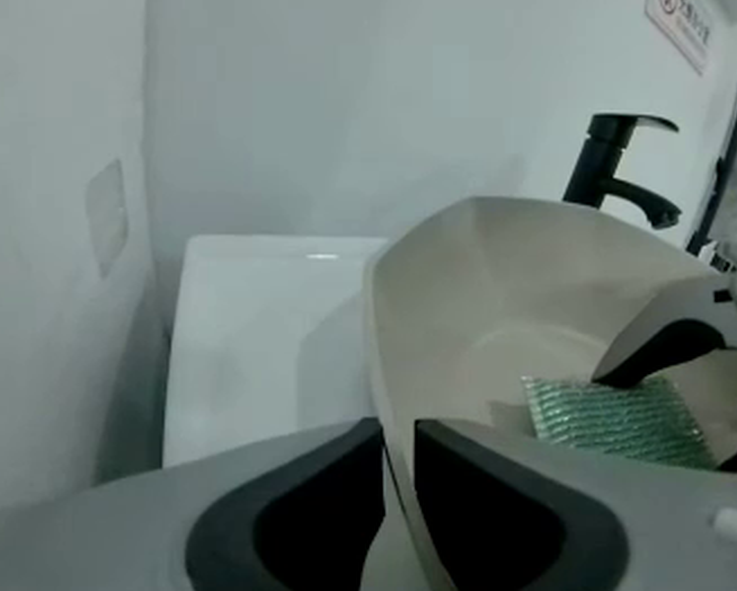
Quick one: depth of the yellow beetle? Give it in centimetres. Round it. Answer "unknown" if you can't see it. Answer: unknown
i need the depth for the surface at <303, 213>
Give it in centimetres. Round it. Answer: Approximately 30 centimetres
Can the camera see the scrubber right now? True or false? Answer: True
What's the camera depth reading for the surface at <562, 391>? Give it in centimetres. Round it. Answer: Approximately 17 centimetres
